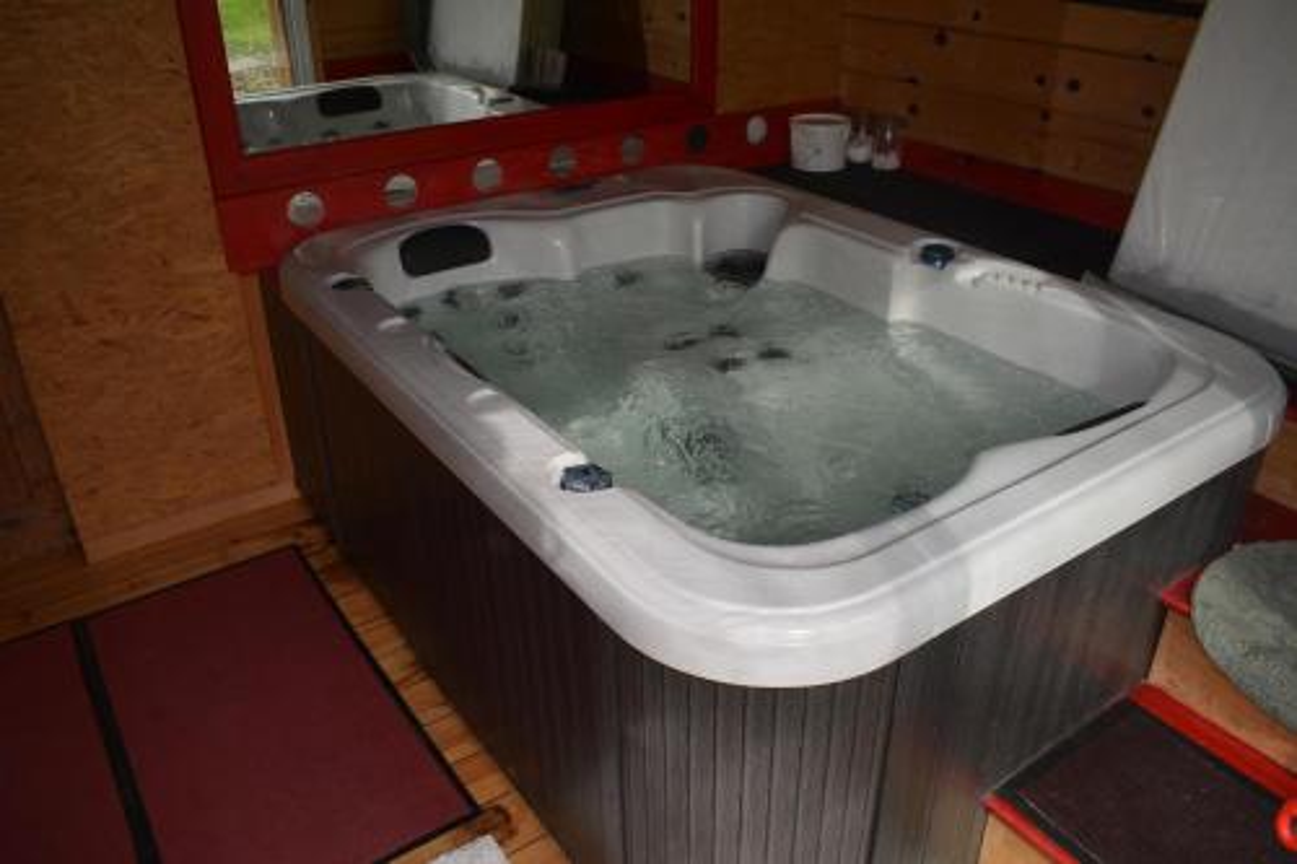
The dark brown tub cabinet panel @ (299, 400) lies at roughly 4.6 meters from the camera.
